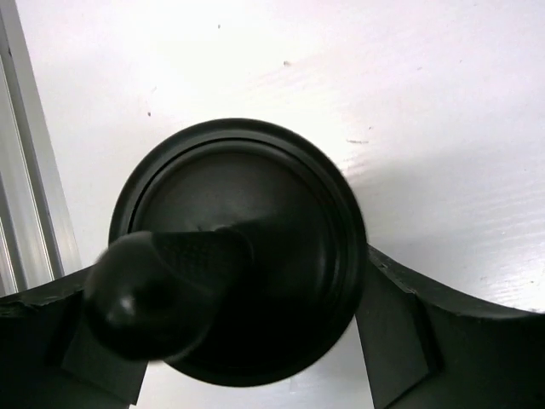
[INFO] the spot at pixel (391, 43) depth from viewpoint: 0.172 m
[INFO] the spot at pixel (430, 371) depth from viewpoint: 0.074 m
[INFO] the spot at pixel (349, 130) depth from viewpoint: 0.176 m
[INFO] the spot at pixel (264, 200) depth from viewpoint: 0.102 m
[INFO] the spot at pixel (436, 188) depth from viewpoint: 0.170 m
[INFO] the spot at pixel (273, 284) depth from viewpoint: 0.102 m
